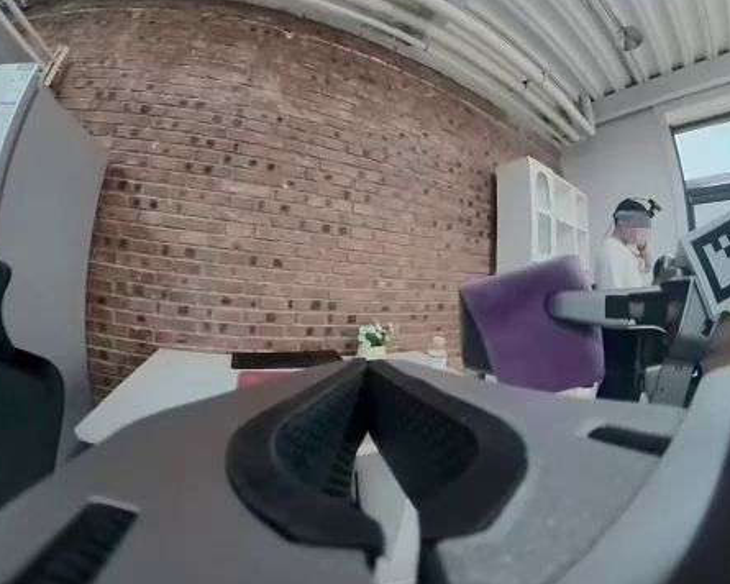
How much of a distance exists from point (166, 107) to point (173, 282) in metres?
0.758

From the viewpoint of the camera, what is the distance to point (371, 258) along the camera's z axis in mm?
1193

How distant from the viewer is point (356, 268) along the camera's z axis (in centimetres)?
116.7

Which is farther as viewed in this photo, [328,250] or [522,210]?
[522,210]

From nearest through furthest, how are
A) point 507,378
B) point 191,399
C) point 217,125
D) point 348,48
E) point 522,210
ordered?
point 507,378 < point 191,399 < point 217,125 < point 348,48 < point 522,210

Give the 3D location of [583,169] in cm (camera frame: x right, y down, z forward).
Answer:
(227.0, -114.7, 184.2)

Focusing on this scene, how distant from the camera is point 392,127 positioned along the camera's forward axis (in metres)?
1.145

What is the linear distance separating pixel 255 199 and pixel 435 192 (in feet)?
3.188

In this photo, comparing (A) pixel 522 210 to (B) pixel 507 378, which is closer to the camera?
(B) pixel 507 378

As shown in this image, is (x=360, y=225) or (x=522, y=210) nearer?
(x=360, y=225)

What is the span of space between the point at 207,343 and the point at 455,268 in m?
1.331

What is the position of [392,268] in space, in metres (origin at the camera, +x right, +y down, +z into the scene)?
(0.141, -0.119, 1.248)

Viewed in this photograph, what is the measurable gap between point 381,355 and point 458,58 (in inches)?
71.51

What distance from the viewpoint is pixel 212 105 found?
777 millimetres

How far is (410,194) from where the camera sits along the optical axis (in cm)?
124.2

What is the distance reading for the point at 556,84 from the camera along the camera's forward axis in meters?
1.377

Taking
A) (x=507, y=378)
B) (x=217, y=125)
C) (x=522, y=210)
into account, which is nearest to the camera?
(x=507, y=378)

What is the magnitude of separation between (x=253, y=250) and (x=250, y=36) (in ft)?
3.586

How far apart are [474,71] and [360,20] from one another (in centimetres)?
85.3

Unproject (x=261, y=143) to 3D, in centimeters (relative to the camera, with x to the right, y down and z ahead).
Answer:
(-45.6, -62.9, 90.0)

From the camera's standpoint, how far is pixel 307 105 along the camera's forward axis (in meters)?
0.948

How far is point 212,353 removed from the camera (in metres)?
0.941

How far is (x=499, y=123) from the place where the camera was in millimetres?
1526
